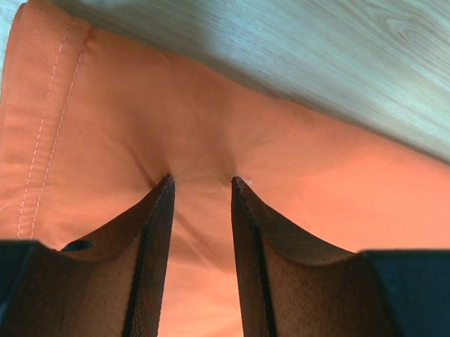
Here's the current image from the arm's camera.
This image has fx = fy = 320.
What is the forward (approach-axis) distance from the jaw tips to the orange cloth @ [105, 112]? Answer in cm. To be level with the orange cloth @ [105, 112], the gripper must still advance 0.5 cm.
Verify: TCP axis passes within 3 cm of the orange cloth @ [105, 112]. No.
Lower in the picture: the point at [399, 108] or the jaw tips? In the picture, the jaw tips appear lower than the point at [399, 108].
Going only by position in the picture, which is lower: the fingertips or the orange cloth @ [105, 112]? The fingertips are lower in the picture.
